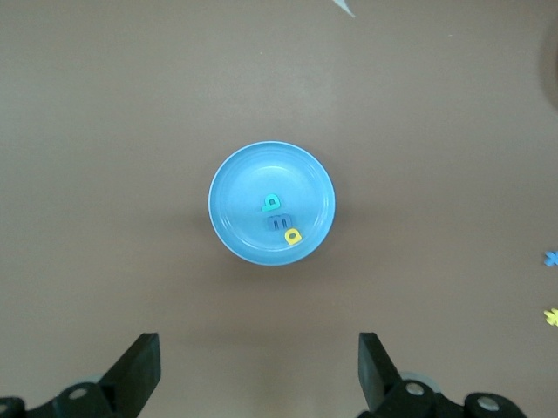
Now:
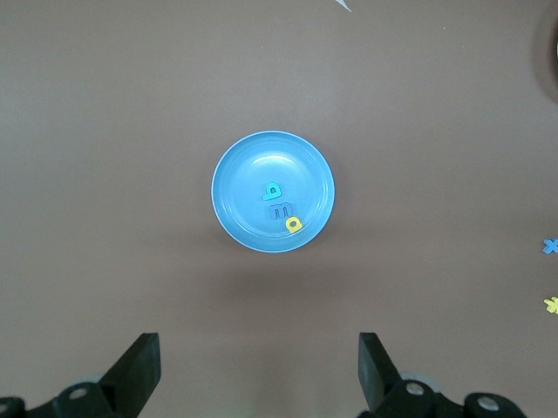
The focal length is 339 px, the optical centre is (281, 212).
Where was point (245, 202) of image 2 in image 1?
[243, 213]
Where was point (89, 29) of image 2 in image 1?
[79, 31]
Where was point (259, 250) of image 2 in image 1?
[257, 262]
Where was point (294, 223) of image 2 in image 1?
[293, 235]
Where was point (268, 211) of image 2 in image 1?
[267, 222]
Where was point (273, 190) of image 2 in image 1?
[272, 201]
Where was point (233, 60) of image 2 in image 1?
[231, 66]
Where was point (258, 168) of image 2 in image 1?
[257, 179]
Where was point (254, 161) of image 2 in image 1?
[252, 171]
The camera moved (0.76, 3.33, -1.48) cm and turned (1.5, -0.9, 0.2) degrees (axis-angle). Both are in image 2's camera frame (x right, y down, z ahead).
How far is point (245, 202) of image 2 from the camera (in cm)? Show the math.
Same point in image 1: (243, 213)
Lens distortion: small
Without the rotation = (243, 213) rotated by (-1.5, 0.9, -0.2) degrees = (248, 222)
Parallax in y = 222 - 202 = 20 px
Pixels from centre = 222 - 212 = 10 px
Depth = (focal length * move down - pixels from centre * move ahead) / parallax = (339 * 3.33 - 10 * (-1.48)) / 20 = (1128.87 - (-14.8)) / 20 = 1143.67 / 20 = 57.2 cm
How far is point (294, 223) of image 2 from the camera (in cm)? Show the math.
Same point in image 1: (293, 235)
Lens distortion: small
Without the rotation = (293, 235) rotated by (-1.5, 0.9, -0.2) degrees = (298, 244)
Parallax in y = 244 - 223 = 21 px
Pixels from centre = 244 - 212 = 32 px
Depth = (focal length * move down - pixels from centre * move ahead) / parallax = (339 * 3.33 - 32 * (-1.48)) / 21 = (1128.87 - (-47.36)) / 21 = 1176.23 / 21 = 56.0 cm
